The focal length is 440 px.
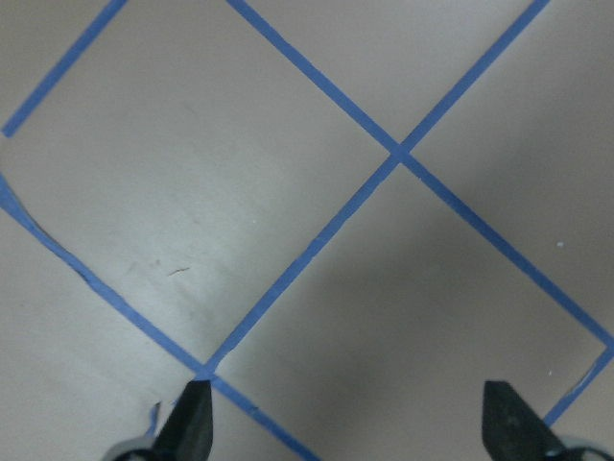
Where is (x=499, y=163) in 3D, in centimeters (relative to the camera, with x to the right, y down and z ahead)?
(15.9, -5.6, 37.5)

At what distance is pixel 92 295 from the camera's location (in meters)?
0.387

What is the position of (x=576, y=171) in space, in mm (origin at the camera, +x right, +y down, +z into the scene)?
(223, -49, 373)

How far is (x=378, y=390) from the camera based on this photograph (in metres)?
0.387

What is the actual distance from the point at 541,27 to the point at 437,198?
16.5cm

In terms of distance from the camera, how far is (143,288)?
385mm

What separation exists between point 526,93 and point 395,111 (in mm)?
110

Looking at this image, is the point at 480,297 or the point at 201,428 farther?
the point at 480,297

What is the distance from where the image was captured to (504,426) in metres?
0.129

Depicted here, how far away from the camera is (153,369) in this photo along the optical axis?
15.34 inches

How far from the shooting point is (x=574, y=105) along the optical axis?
0.370 meters

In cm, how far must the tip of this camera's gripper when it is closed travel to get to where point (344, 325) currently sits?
22.7

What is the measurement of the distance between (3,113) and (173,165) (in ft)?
0.464

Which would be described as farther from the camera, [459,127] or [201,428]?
[459,127]

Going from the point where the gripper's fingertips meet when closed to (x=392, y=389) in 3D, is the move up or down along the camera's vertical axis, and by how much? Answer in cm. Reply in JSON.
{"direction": "down", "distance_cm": 8.1}

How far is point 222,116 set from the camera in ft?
1.238

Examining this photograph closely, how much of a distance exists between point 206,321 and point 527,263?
28.0 cm

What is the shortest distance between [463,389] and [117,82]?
39.7cm

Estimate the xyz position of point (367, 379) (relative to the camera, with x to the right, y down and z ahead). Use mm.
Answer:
(49, 131, 387)

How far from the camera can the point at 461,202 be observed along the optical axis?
37.6 centimetres

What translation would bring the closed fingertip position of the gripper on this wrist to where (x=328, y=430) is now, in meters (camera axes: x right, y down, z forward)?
(0.003, 0.118, 0.230)

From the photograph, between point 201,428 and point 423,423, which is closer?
point 201,428

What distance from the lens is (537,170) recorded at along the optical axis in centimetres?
37.4

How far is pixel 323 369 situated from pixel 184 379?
12.3cm

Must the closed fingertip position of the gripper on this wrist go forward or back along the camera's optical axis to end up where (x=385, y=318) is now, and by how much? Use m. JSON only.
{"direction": "forward", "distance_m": 0.224}
